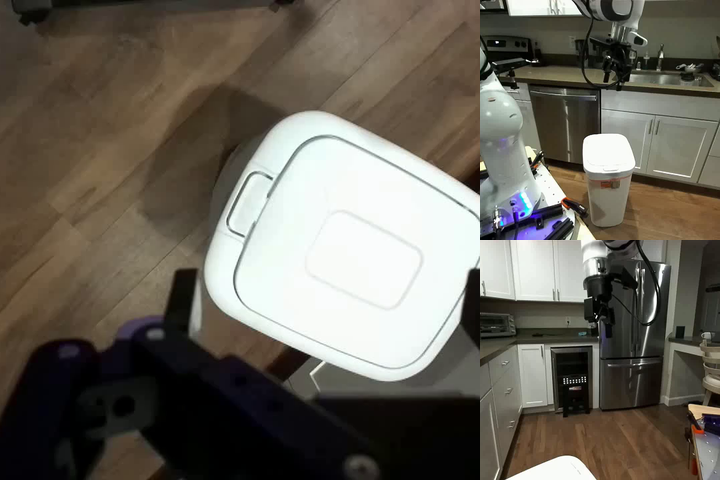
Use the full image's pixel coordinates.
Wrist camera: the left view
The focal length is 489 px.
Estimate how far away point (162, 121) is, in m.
1.202
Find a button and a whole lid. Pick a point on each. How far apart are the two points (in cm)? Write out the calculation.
Button: pixel (251, 203), depth ≈ 62.7 cm
Whole lid: pixel (368, 200), depth ≈ 65.2 cm
Difference across the image ≈ 15.6 cm
Depth difference = 65.2 − 62.7 = 2.5 cm
Total distance = √(difference across the image² + depth difference²) = √(15.6² + 2.5²) = 15.8 cm
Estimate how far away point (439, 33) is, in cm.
123.7
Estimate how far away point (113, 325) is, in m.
1.291
